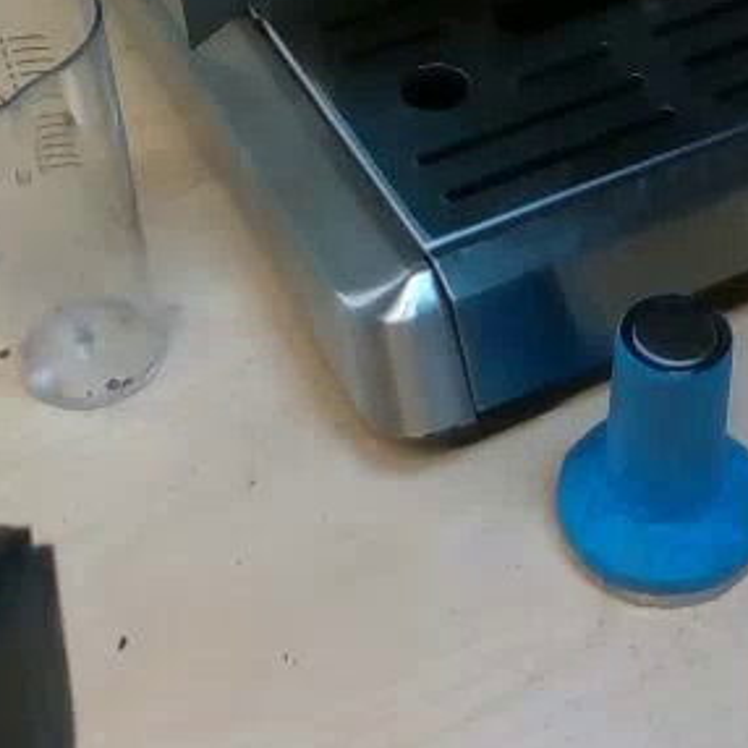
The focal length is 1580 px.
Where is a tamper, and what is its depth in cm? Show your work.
Pixel: (663, 445)
Edge pixels: (661, 296), (661, 600)
Size in the image = 600 - 296 = 304 px
Real size ≈ 7.2 cm
Depth = focal length × real size / size in the image = 1580 × 7.2 / 304 = 37.4 cm
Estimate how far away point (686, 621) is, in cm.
37.1
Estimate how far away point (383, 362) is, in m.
0.383
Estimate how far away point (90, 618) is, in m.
0.385
